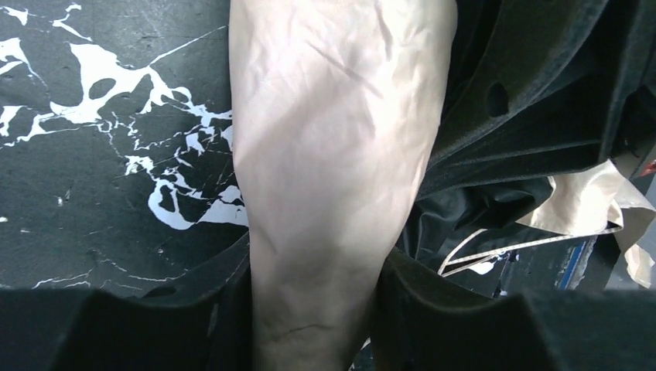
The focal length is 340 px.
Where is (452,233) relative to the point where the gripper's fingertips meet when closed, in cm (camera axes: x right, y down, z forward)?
(7.6, 0.8, 3.8)

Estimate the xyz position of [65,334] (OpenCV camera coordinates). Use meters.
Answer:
(-0.026, 0.015, 0.034)

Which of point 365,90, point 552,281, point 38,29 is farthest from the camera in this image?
point 552,281

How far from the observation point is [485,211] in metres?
0.187

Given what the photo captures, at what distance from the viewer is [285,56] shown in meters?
0.083

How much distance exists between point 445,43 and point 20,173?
0.460 feet

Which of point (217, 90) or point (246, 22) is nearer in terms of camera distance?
point (246, 22)

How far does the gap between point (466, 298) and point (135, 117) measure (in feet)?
0.399

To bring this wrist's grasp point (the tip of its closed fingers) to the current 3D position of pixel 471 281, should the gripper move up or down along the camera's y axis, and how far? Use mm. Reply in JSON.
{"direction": "down", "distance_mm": 42}

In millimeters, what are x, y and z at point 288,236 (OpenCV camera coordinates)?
(-8, 12, 84)

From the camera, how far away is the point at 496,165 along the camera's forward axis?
0.425 feet

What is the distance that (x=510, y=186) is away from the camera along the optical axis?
7.06 inches

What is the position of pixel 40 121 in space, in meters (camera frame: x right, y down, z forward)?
(-0.095, -0.023, 0.111)

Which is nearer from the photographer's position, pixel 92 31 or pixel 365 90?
pixel 365 90

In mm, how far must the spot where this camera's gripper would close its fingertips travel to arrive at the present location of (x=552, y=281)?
207

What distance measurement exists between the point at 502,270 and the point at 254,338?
18.7 cm

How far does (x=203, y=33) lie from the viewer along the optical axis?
12.4cm

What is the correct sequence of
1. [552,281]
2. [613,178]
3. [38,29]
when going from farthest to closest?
[552,281] → [613,178] → [38,29]

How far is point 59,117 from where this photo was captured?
11.3 centimetres

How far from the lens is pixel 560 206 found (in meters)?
0.218

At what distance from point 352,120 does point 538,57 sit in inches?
1.57

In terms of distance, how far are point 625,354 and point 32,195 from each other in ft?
0.506

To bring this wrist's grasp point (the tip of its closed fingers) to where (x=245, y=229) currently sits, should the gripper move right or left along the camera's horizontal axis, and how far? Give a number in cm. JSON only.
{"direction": "left", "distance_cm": 3.1}

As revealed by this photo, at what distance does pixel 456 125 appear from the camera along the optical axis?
10.2 centimetres

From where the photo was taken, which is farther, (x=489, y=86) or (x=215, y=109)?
(x=215, y=109)

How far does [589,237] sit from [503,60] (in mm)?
243

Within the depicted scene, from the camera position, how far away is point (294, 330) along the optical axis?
3.63 inches
